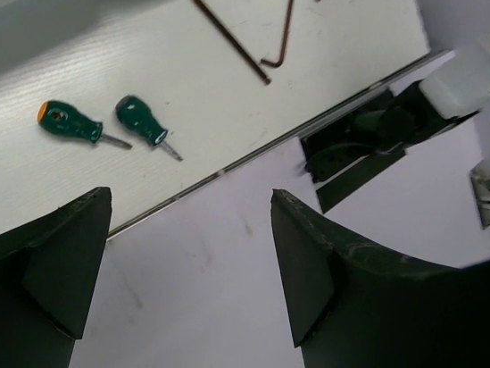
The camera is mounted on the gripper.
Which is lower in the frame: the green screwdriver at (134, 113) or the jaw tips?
The jaw tips
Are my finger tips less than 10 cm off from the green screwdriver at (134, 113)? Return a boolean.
False
